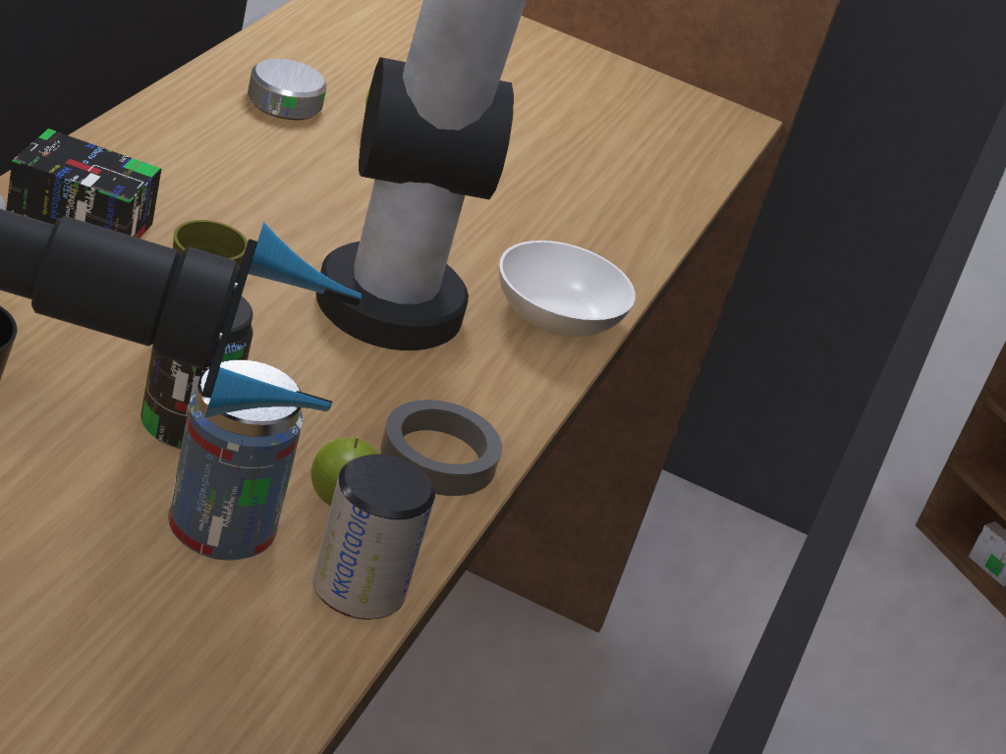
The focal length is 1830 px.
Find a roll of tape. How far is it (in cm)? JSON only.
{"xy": [454, 426], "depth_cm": 162.0}
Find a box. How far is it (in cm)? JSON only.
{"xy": [83, 185], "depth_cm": 168.9}
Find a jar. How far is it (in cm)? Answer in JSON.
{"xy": [234, 471], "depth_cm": 136.2}
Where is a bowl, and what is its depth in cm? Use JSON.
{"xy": [564, 288], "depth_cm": 186.4}
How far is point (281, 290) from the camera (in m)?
1.747
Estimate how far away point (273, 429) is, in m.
1.353
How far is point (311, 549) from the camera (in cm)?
145.5
